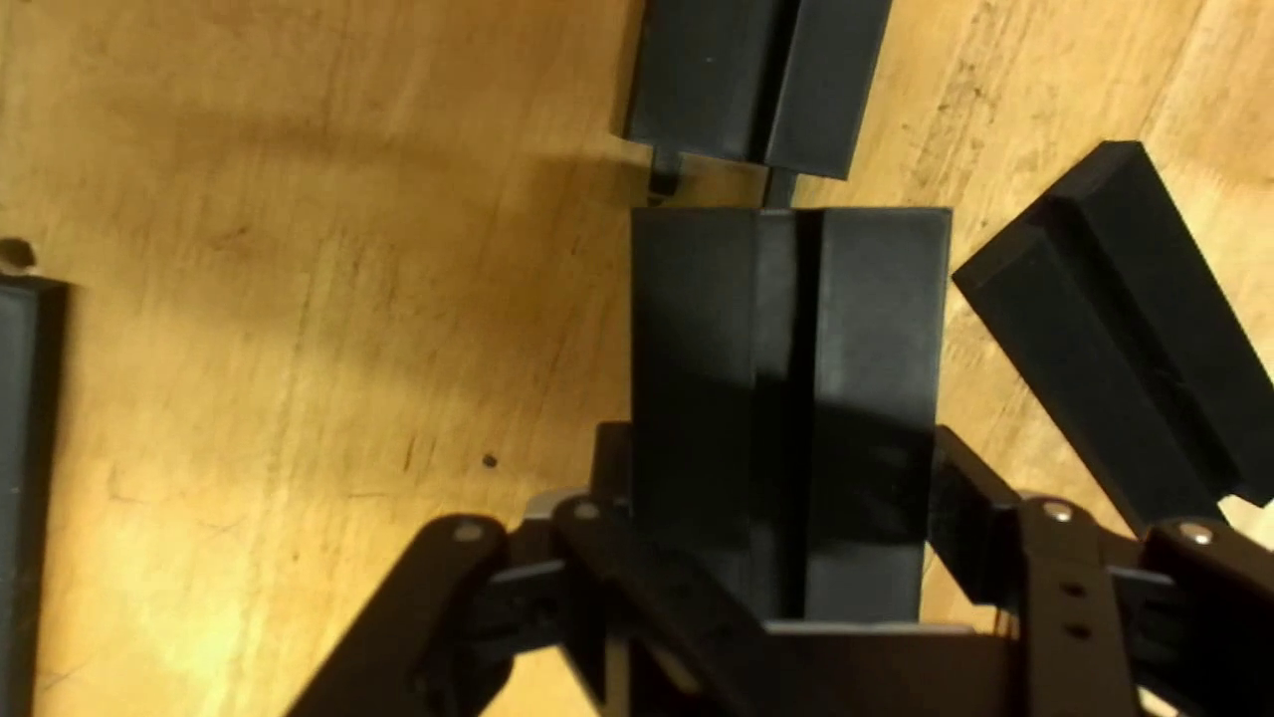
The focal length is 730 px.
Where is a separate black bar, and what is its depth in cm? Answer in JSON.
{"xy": [1112, 200], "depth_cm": 22.3}
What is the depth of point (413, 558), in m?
0.11
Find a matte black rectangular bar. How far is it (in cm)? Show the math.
Pixel: (887, 245)
Edge pixels: (815, 410), (934, 418)
Apparent span = sqrt((934 - 815)^2 + (418 - 410)^2) = 119 px
Actual span: about 2.4 cm
Distance = focal length * actual span / apparent span = 730 * 2.4 / 119 = 14.7 cm
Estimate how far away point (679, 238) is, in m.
0.14
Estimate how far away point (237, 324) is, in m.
0.20
